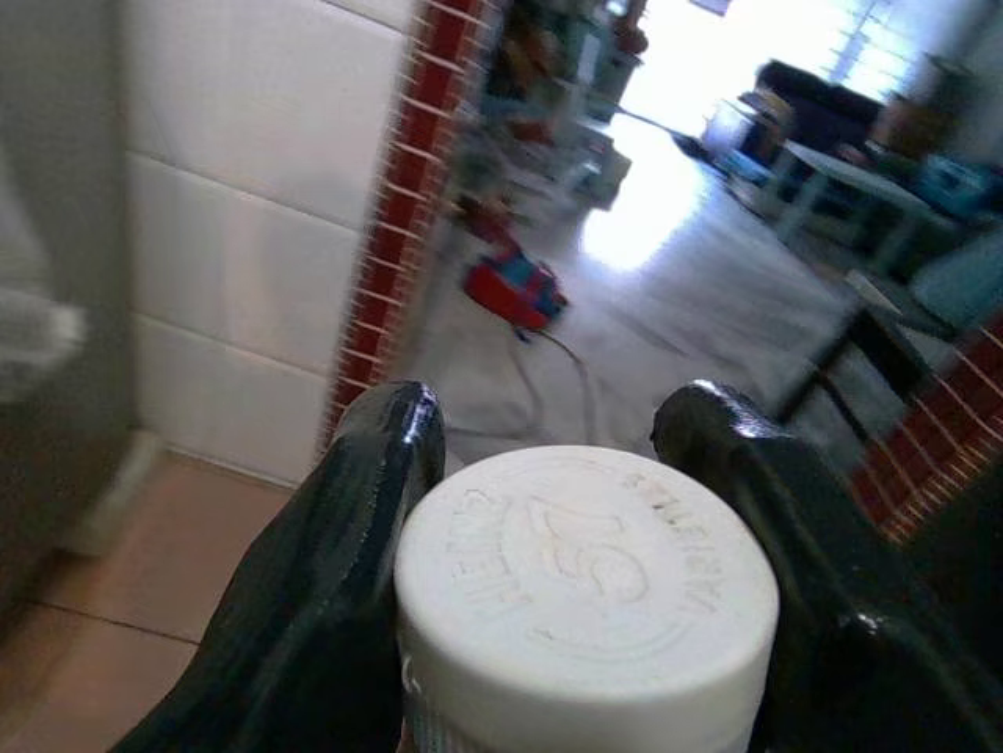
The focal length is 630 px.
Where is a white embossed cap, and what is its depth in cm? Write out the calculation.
Position in the image: (586, 596)
Edge pixels: (398, 600), (778, 600)
Apparent span = 778 − 398 = 380 px
True span ≈ 3.7 cm
Depth = focal length × true span / apparent span = 630 × 3.7 / 380 = 6.1 cm
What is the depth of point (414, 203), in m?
0.72
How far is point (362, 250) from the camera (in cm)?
76.5
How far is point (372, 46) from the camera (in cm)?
64.2
